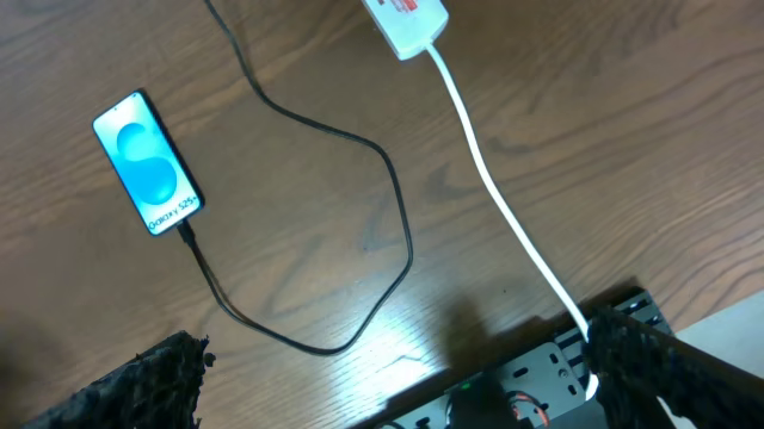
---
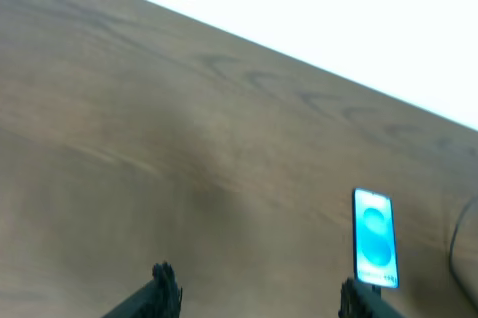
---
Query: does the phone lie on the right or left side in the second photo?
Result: Right
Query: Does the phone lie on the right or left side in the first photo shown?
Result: Left
